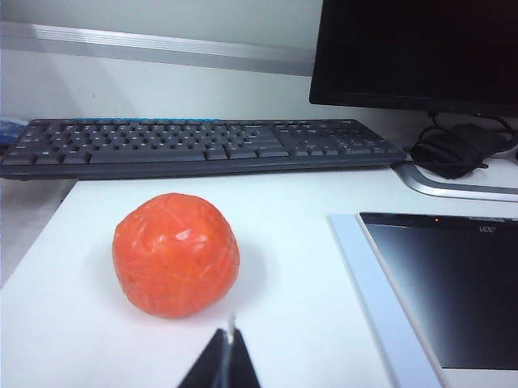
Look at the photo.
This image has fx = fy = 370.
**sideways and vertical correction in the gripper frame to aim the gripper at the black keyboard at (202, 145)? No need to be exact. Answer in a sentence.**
It's 7 cm left and 7 cm down.

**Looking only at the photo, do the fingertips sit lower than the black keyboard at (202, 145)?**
Yes.

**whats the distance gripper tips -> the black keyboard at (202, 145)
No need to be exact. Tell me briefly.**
Looks like 34 cm.

